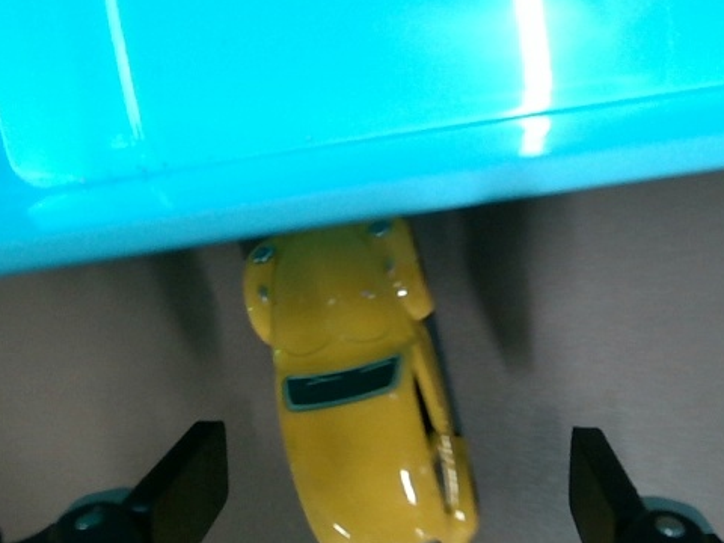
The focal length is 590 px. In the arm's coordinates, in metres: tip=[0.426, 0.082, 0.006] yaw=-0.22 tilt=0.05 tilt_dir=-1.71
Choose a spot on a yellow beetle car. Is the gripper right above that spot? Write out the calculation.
Yellow beetle car: at (338, 300)
Spot straight below the gripper: (399, 459)
Offset right in the image ≈ -0.014 m
Offset up in the image ≈ 0.048 m
Image right, in the arm's axes = (cos(yaw), sin(yaw)) = (cos(-0.22), sin(-0.22)) = (0.976, -0.218)
Image up, in the arm's axes = (-sin(yaw), cos(yaw)) = (0.218, 0.976)
Move = offset right * image right + offset up * image up = -0.014 * (0.976, -0.218) + 0.048 * (0.218, 0.976) = (-0.003, 0.050) m
Target = tip + move = (0.426, 0.082) + (-0.003, 0.050) = (0.423, 0.132) m
Distance to move = sqrt((-0.003)^2 + 0.050^2) = 0.050 m
Lined up (within 0.02 m)? 0.050 >= 0.02, so no
